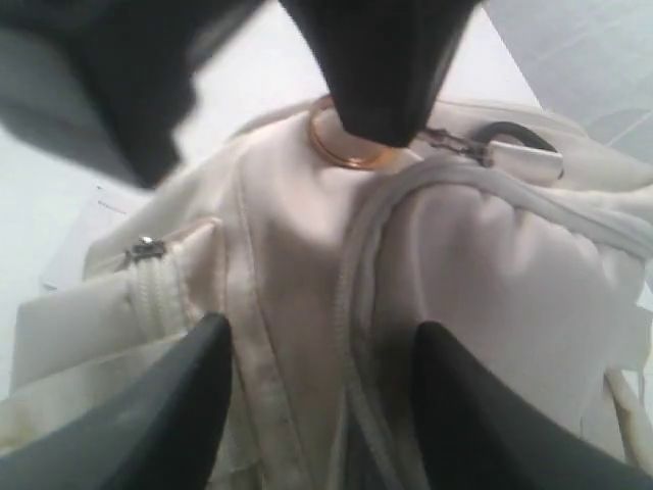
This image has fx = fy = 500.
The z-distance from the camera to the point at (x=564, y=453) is 7 cm.
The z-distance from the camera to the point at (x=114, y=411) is 8 cm.
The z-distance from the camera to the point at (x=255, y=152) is 16 cm.
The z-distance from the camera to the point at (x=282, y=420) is 13 cm.
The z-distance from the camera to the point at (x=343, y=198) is 14 cm.
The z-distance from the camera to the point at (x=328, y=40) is 11 cm.
